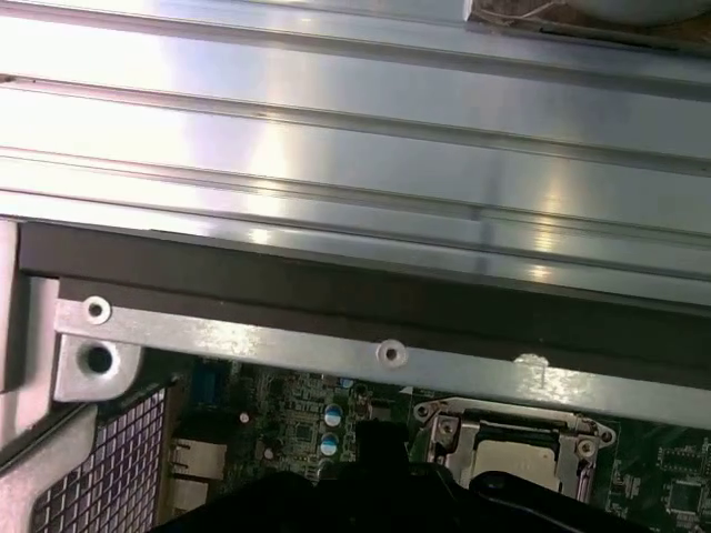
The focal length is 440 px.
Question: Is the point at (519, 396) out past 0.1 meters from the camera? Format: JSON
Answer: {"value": false}

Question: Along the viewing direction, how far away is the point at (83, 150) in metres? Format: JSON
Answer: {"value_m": 0.236}

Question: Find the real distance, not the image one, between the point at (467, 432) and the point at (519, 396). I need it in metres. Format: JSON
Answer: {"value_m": 0.161}

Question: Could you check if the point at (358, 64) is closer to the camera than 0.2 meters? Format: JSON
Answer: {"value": false}

